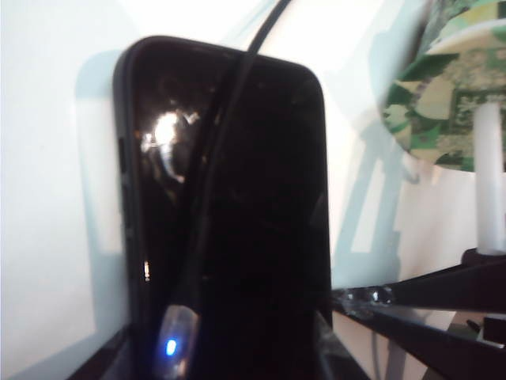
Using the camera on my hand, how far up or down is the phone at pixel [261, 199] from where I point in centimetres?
up 2.0 centimetres
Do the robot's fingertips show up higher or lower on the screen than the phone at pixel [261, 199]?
lower
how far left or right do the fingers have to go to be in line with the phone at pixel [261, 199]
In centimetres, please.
right 0.9 centimetres
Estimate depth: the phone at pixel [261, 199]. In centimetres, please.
11.7 centimetres
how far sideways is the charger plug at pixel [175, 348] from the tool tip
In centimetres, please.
left 1.3 centimetres
